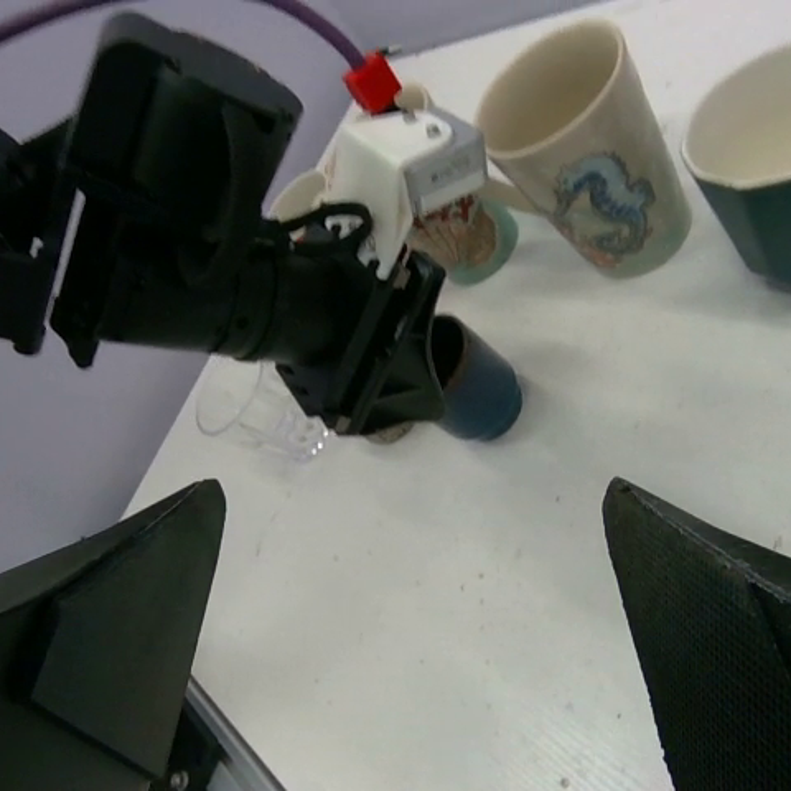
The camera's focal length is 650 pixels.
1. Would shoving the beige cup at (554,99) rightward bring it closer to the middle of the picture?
No
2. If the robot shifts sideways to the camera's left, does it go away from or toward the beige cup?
Away from
